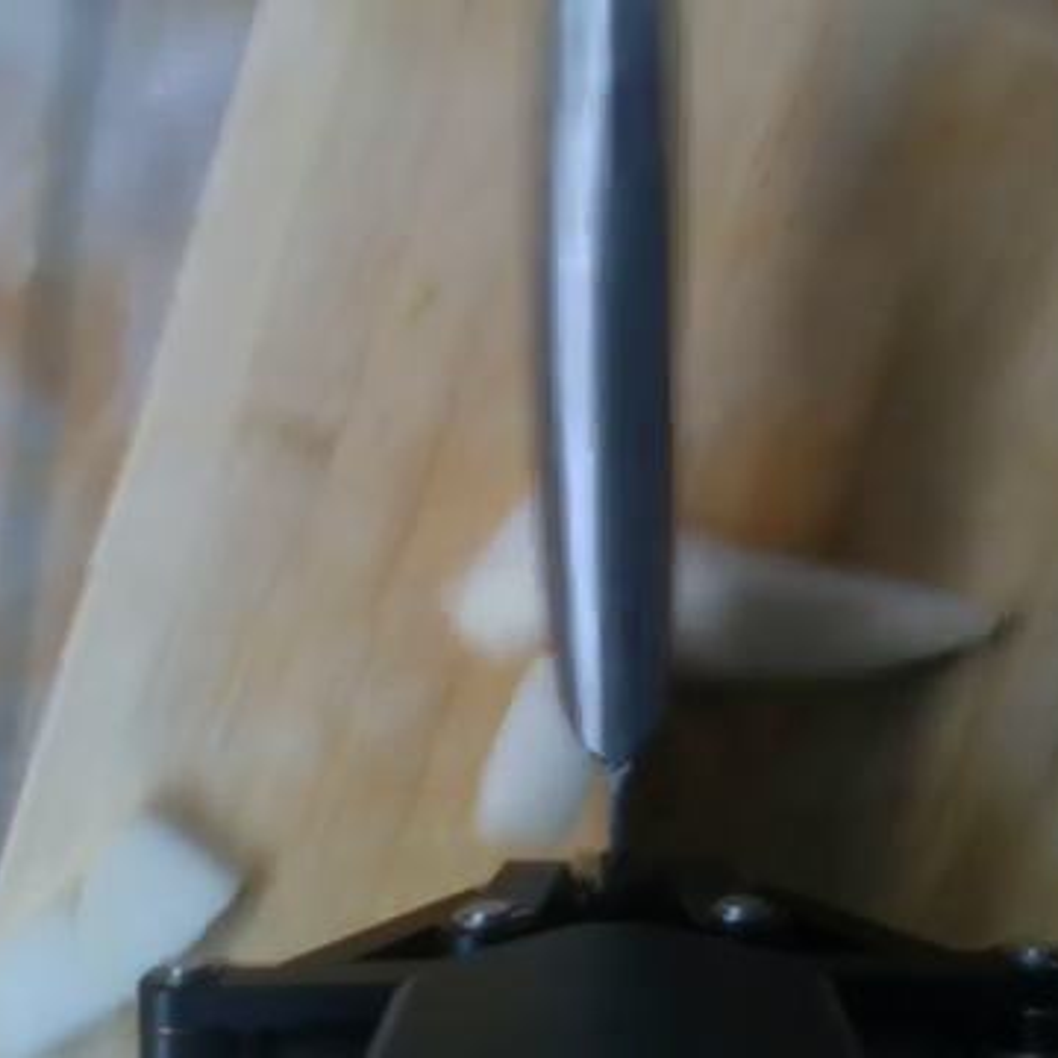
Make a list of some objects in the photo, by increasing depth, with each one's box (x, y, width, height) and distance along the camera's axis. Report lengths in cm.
white vegetable piece: [447, 500, 552, 179], 25.9 cm
white vegetable piece: [76, 811, 165, 182], 27.2 cm
white vegetable piece: [476, 658, 124, 191], 27.3 cm

